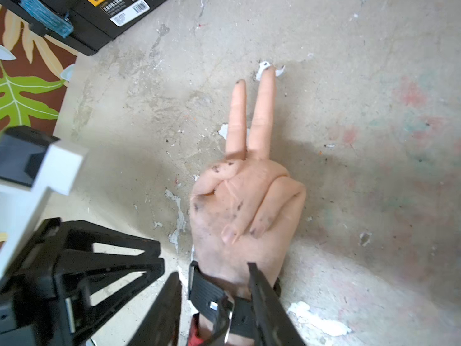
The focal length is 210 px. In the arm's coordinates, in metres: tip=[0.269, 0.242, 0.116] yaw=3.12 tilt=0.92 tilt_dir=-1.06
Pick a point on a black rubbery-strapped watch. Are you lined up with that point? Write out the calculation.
Black rubbery-strapped watch: pixel (205, 292)
Spot straight below the gripper: (265, 265)
Offset right in the image ≈ -0.042 m
Offset up in the image ≈ -0.019 m
Image right, in the arm's axes = (cos(yaw), sin(yaw)) = (cos(3.12), sin(3.12)) = (-1.000, 0.022)
Image up, in the arm's axes = (-sin(yaw), cos(yaw)) = (-0.022, -1.000)
Move = offset right × image right + offset up × image up = -0.042 × (-1.000, 0.022) + (-0.019) × (-0.022, -1.000) = (0.042, 0.018) m
New position = tip + move = (0.269, 0.242) + (0.042, 0.018) = (0.311, 0.260) m
Distance to move = √(0.042² + 0.018²) = 0.046 m
Lined up (within 0.02 m)? 0.046 ≥ 0.02, so no
